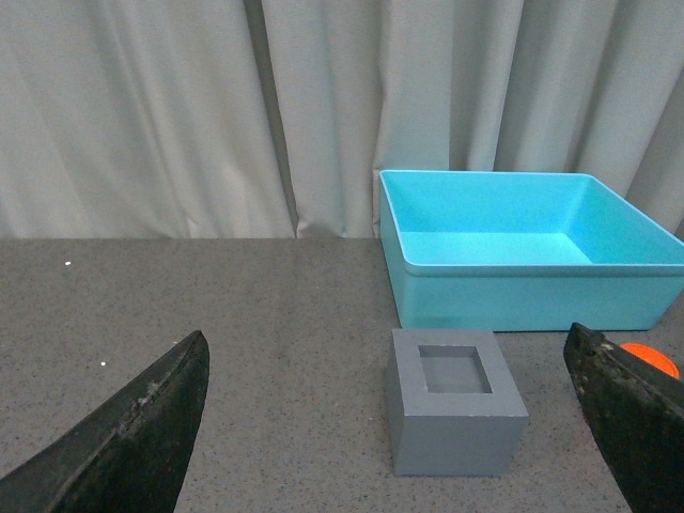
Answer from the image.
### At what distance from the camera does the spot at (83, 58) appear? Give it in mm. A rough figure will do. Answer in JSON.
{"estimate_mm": 499}

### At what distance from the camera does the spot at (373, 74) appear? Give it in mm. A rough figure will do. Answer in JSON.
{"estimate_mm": 545}

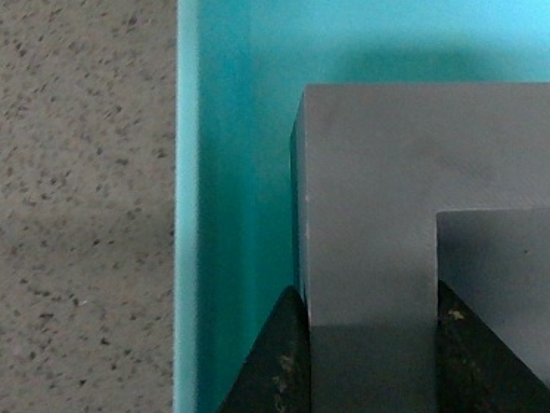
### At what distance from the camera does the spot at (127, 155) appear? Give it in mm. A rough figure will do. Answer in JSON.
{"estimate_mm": 209}

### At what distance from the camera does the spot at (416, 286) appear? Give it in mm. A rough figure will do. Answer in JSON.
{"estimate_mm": 86}

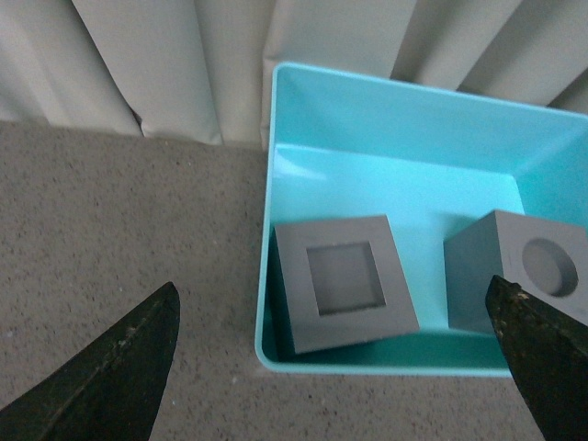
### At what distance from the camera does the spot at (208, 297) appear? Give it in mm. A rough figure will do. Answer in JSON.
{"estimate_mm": 318}

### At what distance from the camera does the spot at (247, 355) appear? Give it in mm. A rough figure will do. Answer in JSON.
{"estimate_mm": 304}

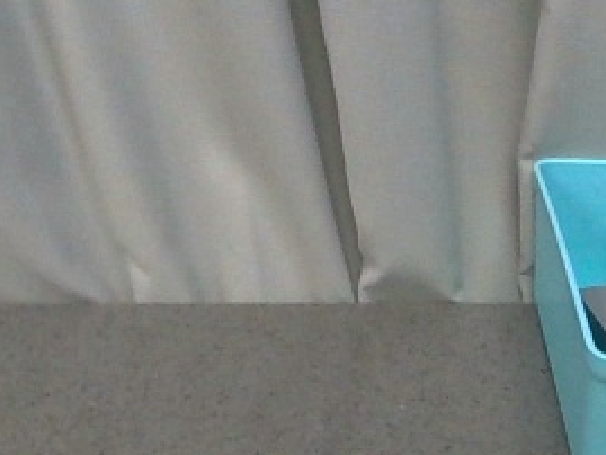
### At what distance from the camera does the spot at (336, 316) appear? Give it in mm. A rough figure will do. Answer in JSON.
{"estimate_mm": 641}

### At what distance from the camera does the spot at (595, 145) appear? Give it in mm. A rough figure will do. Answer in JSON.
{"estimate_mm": 599}

